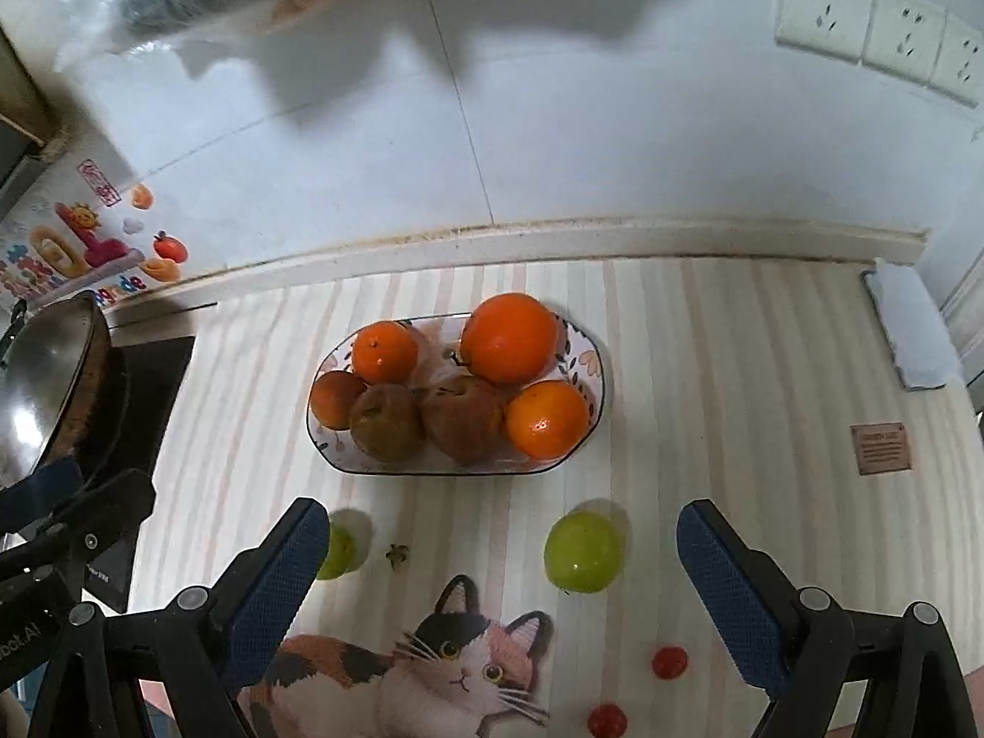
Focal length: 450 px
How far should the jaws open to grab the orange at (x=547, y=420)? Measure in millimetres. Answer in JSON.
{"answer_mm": 61}
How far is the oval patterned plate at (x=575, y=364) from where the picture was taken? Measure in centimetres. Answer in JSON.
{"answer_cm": 39.4}
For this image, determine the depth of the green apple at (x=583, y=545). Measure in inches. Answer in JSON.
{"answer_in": 11.5}
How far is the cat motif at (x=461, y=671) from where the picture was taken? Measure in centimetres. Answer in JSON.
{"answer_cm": 29.8}
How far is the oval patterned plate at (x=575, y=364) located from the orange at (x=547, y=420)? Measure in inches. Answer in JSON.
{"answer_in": 3.5}
